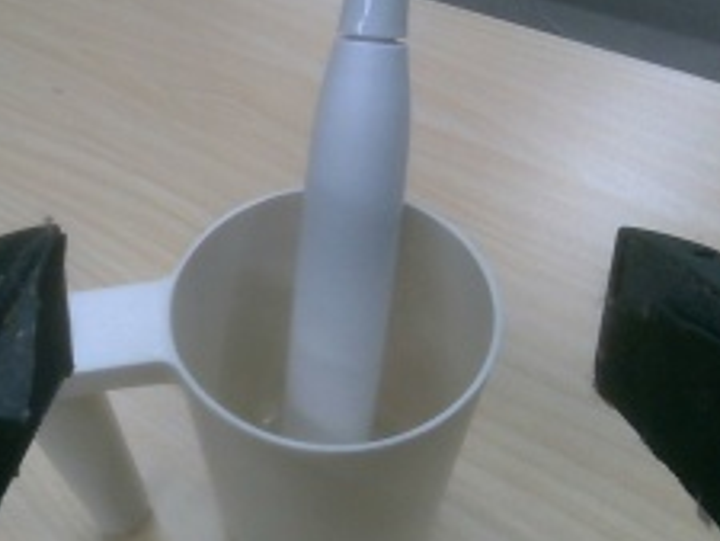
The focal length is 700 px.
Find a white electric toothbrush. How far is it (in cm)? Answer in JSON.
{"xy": [360, 136], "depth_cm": 15.5}
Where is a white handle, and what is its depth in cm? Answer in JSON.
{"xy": [120, 318], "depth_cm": 15.6}
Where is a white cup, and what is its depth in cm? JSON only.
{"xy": [328, 507], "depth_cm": 15.4}
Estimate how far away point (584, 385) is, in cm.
24.9
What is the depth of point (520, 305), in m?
0.275
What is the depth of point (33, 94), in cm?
39.7
